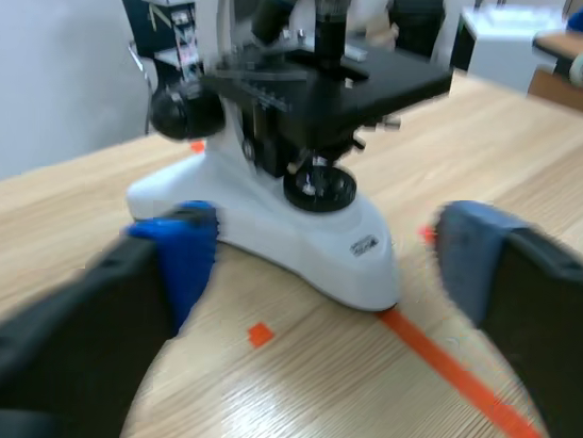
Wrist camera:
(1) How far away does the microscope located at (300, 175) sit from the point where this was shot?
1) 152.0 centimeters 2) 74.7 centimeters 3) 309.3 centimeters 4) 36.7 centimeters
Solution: 4
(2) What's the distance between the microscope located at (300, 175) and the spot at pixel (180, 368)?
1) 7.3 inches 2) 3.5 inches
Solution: 1
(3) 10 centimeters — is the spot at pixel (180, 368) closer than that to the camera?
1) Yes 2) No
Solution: 2
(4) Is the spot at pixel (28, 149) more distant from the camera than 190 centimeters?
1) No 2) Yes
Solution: 1
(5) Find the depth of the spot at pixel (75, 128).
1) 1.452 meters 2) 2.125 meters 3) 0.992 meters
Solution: 1
